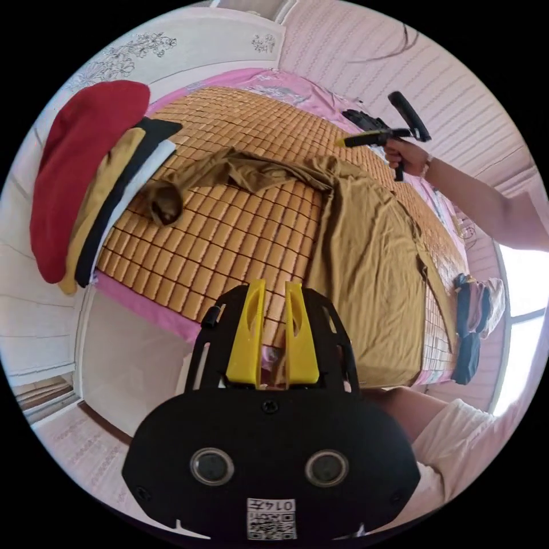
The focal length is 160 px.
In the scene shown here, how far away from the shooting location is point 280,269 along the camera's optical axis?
0.300 m

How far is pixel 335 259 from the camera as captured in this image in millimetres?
333

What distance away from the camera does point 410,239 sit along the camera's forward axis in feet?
1.593

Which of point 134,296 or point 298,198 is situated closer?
point 134,296

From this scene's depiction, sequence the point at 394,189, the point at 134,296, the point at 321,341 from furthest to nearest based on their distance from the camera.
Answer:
the point at 394,189
the point at 134,296
the point at 321,341

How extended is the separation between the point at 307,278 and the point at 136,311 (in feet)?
1.135

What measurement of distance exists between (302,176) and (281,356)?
1.374ft

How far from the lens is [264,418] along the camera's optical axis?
1.66 inches

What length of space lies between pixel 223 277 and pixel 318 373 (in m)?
0.241

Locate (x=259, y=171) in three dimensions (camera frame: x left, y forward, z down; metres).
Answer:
(0.040, 0.335, -0.261)

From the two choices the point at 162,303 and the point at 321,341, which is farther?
the point at 162,303

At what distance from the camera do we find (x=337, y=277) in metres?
0.328

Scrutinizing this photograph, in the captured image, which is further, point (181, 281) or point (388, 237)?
point (388, 237)

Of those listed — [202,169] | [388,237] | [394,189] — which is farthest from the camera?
[394,189]

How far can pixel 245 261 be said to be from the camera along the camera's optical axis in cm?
28.6

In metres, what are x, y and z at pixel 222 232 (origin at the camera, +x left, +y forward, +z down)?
(0.100, 0.285, -0.091)

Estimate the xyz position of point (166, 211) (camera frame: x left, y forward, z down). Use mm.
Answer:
(217, 257, -136)

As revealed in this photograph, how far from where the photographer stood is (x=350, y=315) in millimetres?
323

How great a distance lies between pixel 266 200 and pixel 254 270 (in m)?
0.159

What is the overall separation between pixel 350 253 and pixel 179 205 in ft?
1.263

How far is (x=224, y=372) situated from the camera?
2.42 inches

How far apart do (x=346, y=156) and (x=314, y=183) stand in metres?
0.294

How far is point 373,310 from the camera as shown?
349 millimetres
